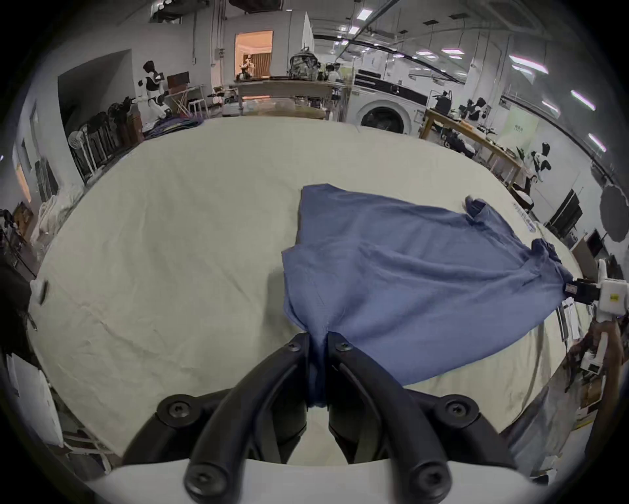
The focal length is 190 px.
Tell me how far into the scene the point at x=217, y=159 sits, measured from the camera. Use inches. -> about 15.8 in
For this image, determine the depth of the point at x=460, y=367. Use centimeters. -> about 17.6 cm
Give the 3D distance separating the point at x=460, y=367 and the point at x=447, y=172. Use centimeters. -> about 66.9 cm
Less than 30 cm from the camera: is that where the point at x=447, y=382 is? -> yes
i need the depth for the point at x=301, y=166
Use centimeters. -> about 41.1 cm
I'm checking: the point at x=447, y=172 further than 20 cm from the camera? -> yes
